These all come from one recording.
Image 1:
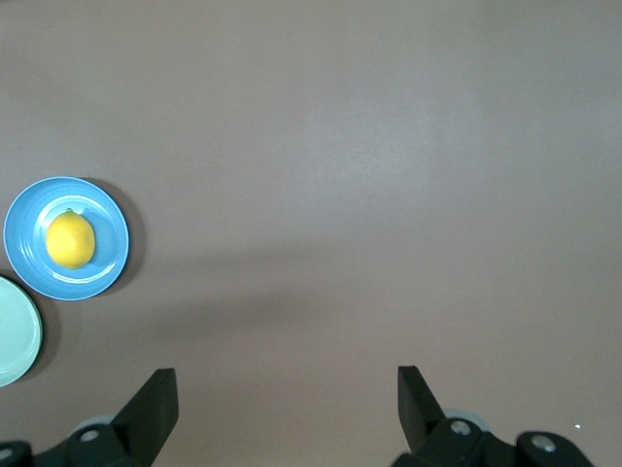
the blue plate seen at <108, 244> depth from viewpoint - 0.60 meters
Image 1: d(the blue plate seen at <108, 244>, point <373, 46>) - 0.53 meters
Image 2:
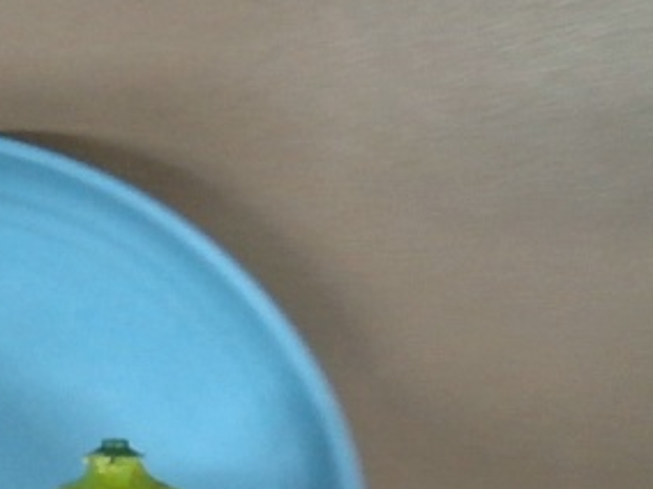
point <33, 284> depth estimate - 0.19 meters
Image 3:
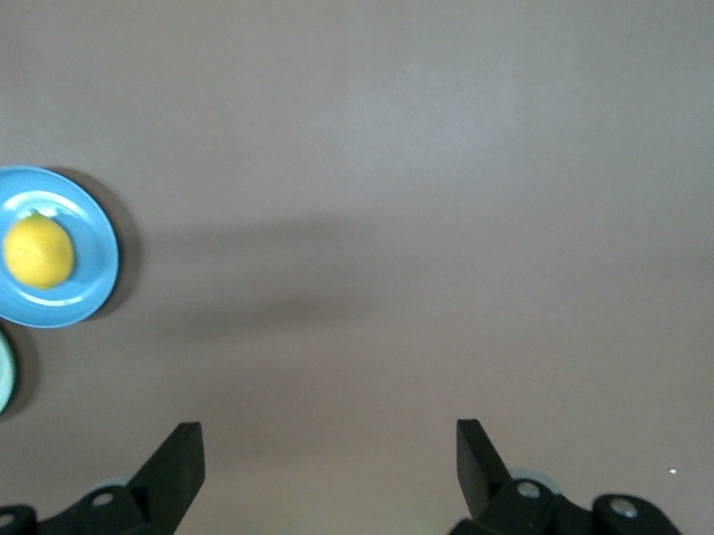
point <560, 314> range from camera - 0.56 meters
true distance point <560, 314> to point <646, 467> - 0.28 meters
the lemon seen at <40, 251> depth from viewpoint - 0.48 meters
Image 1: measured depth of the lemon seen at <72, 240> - 0.55 meters
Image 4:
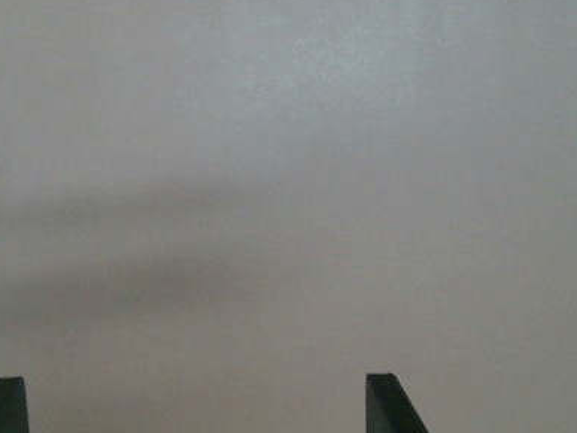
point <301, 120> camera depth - 0.60 meters
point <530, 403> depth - 0.68 meters
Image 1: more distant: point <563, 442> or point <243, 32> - point <243, 32>
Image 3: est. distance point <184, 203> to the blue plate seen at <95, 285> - 0.15 meters
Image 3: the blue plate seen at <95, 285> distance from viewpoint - 0.54 meters
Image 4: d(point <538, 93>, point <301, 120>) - 0.25 meters
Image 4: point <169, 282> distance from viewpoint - 0.62 meters
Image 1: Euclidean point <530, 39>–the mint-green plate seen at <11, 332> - 0.96 meters
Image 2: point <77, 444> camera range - 0.20 meters
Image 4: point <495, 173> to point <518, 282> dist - 0.12 meters
